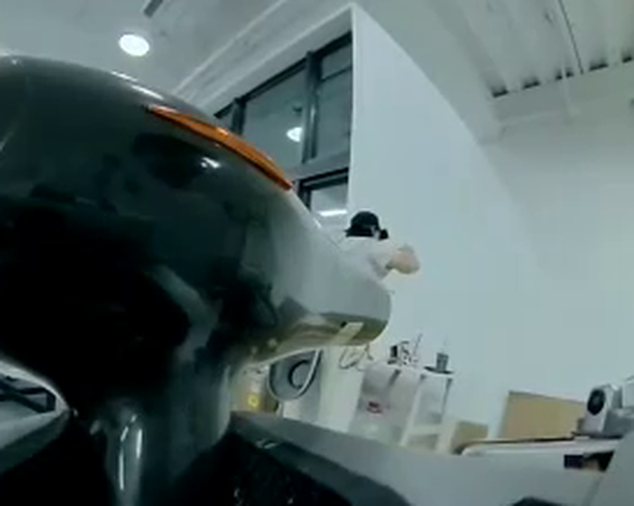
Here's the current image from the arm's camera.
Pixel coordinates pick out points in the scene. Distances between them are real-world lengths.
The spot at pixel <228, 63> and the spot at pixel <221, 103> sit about 0.80 m from each other.
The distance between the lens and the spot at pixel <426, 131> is 3.05 m.
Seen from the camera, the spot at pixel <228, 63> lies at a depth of 5.20 m.
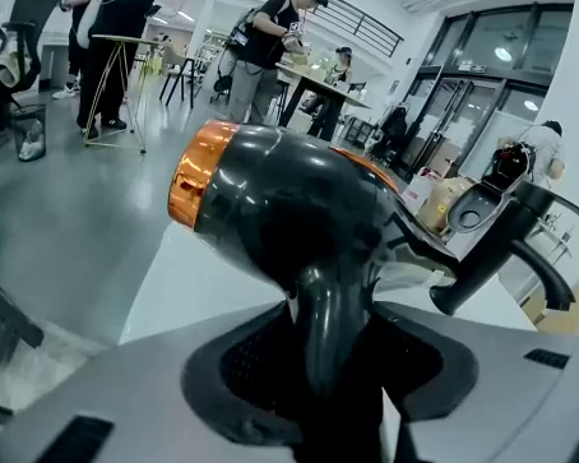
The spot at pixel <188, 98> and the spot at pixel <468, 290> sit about 3.71 m from each other.
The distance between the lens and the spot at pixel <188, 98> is 2.54 m.
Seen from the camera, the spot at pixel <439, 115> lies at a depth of 2.62 m.
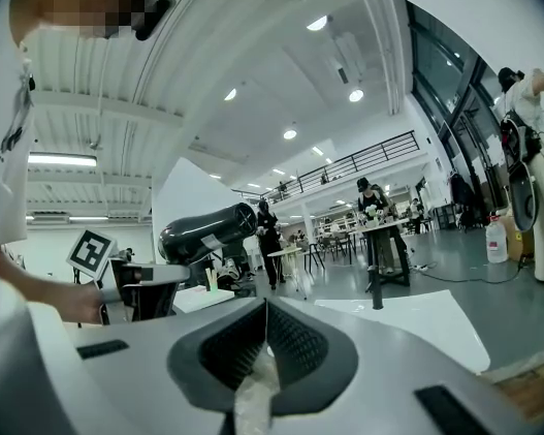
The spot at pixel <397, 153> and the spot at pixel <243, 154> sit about 7.26 m from each other.
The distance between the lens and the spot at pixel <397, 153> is 4.79 m.
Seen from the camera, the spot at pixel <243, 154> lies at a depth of 7.96 m.
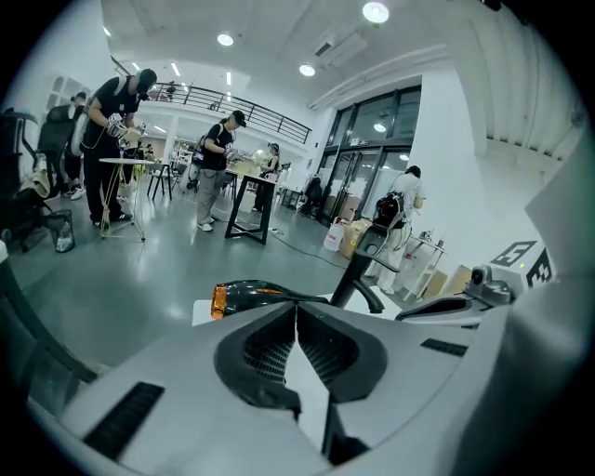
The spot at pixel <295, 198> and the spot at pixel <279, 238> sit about 3.87 m from each other.
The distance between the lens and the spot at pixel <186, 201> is 2.27 m.
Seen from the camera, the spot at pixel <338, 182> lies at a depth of 4.09 m.
